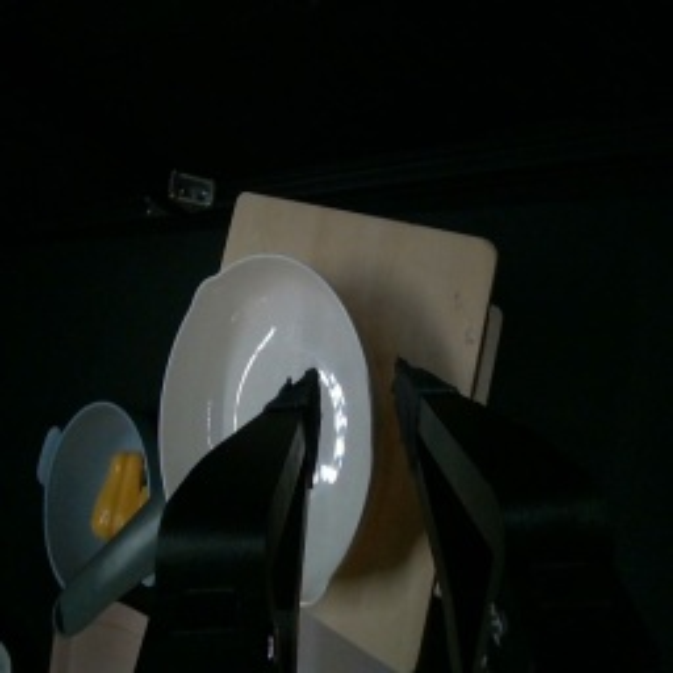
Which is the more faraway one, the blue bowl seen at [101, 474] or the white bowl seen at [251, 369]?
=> The blue bowl sits farther back.
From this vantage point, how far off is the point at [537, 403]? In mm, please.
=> Close to 252 mm.
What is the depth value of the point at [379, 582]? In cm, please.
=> Around 18 cm.
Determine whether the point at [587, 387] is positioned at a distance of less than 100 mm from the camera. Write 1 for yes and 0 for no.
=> 0
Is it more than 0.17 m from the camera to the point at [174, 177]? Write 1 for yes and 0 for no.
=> 1
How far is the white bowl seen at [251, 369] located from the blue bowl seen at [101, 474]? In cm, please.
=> It comes to 26 cm.
